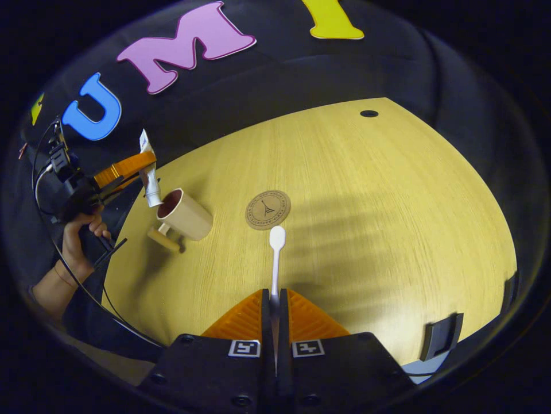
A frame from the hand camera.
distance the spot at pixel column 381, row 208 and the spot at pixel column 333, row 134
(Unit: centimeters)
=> Around 27.3 cm, point to point.
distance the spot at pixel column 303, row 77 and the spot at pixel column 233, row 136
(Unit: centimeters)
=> Around 35.0 cm, point to point.
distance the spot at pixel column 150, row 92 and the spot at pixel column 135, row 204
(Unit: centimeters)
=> Around 60.2 cm, point to point.
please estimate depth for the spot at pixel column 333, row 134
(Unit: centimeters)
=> Close to 42.6 cm.
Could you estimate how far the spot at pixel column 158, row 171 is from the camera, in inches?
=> 29.7 in.
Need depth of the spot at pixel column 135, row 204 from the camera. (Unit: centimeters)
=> The spot at pixel column 135, row 204 sits about 71.3 cm away.
